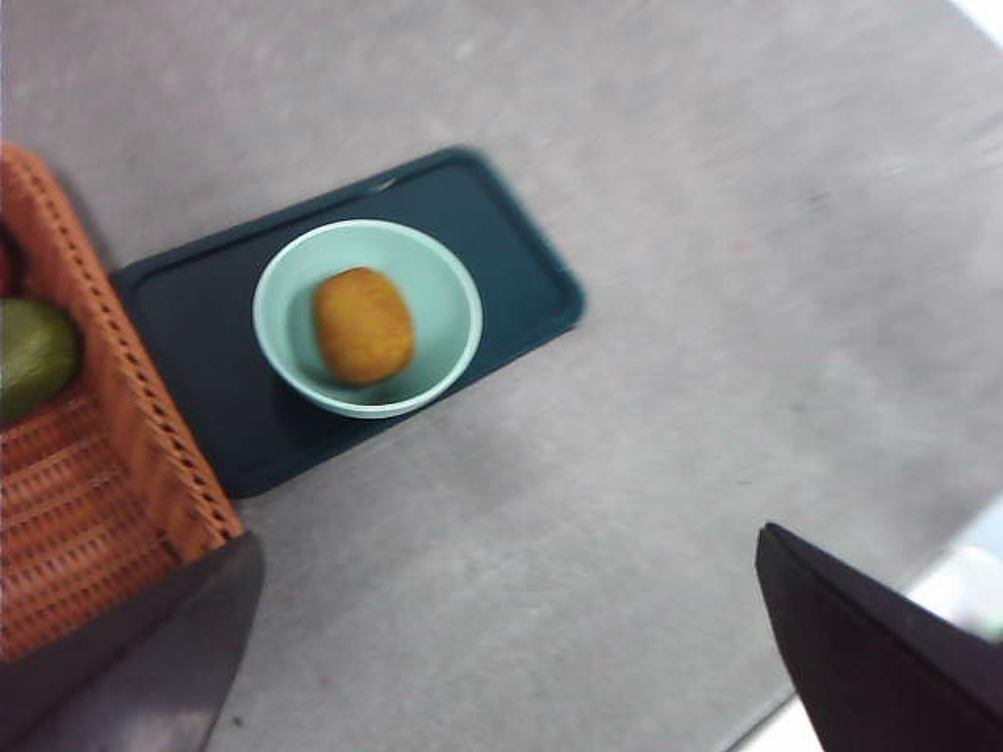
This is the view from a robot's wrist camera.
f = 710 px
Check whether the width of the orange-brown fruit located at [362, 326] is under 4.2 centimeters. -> No.
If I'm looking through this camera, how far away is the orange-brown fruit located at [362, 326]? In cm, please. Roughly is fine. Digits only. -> 40
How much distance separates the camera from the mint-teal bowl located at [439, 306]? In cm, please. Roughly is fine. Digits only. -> 43
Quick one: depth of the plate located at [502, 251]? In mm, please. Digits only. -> 497
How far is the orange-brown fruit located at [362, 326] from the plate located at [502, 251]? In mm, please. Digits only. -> 138
